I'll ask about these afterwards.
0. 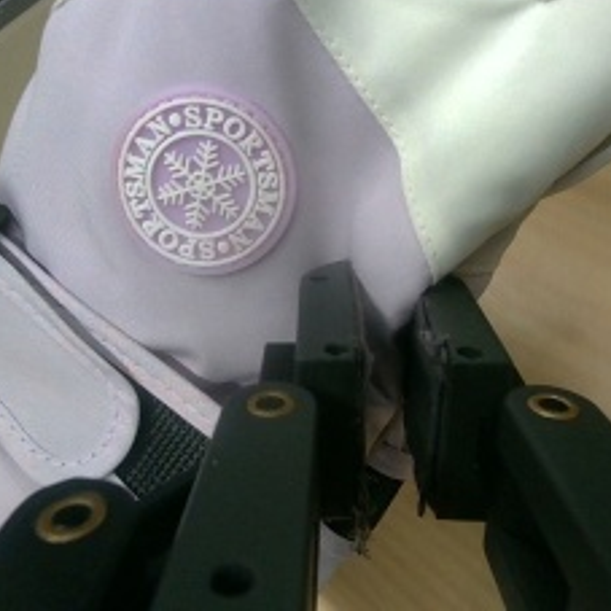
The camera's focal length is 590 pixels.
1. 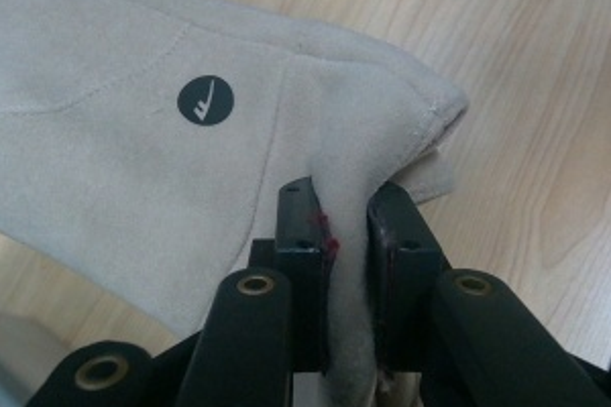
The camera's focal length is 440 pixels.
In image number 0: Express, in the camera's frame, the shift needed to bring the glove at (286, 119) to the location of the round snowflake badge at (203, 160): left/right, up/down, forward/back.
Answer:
Left: 13 millimetres, then down: 6 millimetres, then forward: 0 millimetres
